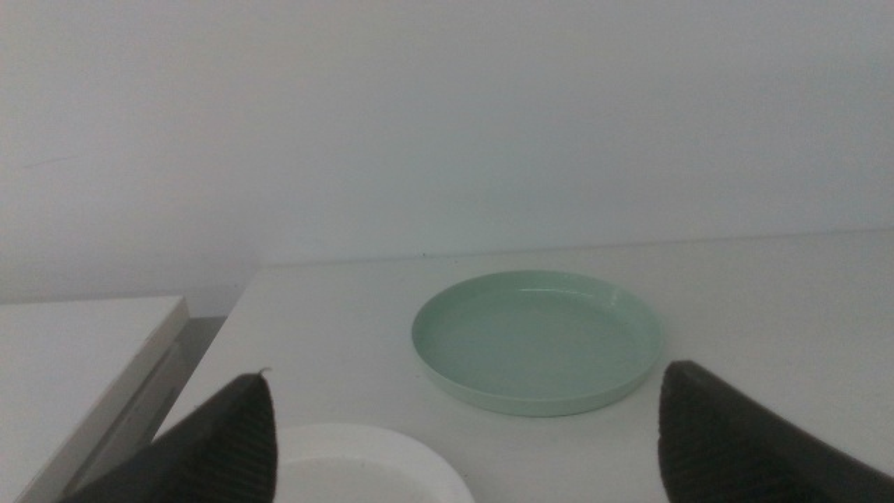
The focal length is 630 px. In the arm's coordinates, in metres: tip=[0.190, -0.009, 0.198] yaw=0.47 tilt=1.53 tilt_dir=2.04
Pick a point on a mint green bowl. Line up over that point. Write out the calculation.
Mint green bowl: at (538, 343)
Going straight down, the gripper lands: below the picture
Offset right in the picture ≈ 0.058 m
Offset up in the picture ≈ 0.318 m
Picture right, in the arm's axes = (cos(yaw), sin(yaw)) = (cos(0.47), sin(0.47)) = (0.892, 0.453)
Picture up, in the arm's axes = (-sin(yaw), cos(yaw)) = (-0.453, 0.892)
Move = offset right × picture right + offset up × picture up = 0.058 × (0.892, 0.453) + 0.318 × (-0.453, 0.892) = (-0.092, 0.310) m
New position = tip + move = (0.190, -0.009) + (-0.092, 0.310) = (0.098, 0.301) m
Distance to move = √((-0.092)² + 0.310²) = 0.323 m
Lined up to begin with (within 0.02 m)? 0.323 ≥ 0.02, so no
